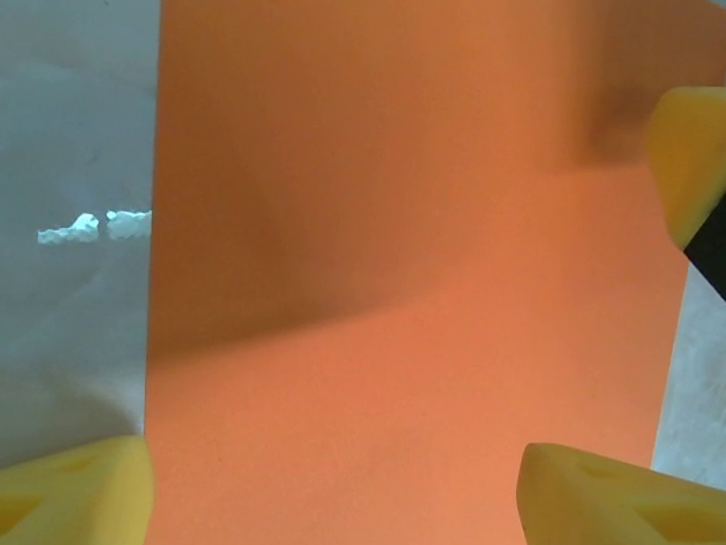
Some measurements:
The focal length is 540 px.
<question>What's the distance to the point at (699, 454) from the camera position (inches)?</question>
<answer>About 9.3 inches</answer>
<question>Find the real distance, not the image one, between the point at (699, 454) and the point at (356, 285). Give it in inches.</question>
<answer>About 8.2 inches</answer>
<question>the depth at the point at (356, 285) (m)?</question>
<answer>About 0.111 metres</answer>
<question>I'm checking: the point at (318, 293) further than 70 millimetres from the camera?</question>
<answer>Yes</answer>
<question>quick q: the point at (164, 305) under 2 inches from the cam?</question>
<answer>No</answer>
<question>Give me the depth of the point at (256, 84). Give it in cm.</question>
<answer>About 9.1 centimetres</answer>
